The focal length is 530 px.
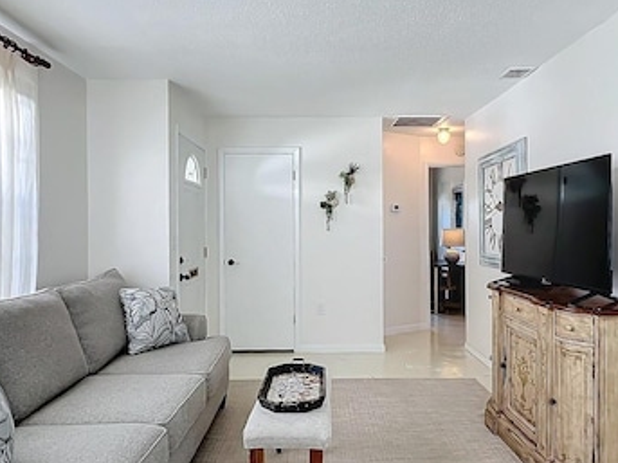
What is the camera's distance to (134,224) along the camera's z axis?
4093 millimetres

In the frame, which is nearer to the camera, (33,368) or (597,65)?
(33,368)

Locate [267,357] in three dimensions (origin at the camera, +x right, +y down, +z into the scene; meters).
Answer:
(-0.40, 1.23, 5.26)

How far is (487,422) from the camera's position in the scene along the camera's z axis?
3.34 m

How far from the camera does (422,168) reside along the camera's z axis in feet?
21.9

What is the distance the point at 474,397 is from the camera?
12.9 ft

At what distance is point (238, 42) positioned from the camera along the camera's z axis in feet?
10.3

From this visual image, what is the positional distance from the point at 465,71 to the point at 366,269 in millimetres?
2305

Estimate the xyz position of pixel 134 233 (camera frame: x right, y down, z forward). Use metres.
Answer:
(-1.32, 0.01, 4.09)

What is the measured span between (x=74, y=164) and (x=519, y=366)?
10.7 feet

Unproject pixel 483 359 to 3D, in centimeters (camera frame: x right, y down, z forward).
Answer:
(162, 118, 489)

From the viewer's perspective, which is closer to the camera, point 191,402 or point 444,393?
point 191,402

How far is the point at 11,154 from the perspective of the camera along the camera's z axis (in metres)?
2.99

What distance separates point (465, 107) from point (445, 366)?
2.41 meters

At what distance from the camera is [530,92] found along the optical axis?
3.84 metres

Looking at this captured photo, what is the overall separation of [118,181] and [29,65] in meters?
1.09

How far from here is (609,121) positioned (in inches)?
110

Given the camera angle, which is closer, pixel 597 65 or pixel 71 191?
pixel 597 65

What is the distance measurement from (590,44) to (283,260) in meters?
3.37

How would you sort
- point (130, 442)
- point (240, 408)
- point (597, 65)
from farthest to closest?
point (240, 408), point (597, 65), point (130, 442)

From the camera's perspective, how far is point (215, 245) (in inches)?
213

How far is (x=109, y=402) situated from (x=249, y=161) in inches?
133

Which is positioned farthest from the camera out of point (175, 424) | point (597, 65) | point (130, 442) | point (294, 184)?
point (294, 184)
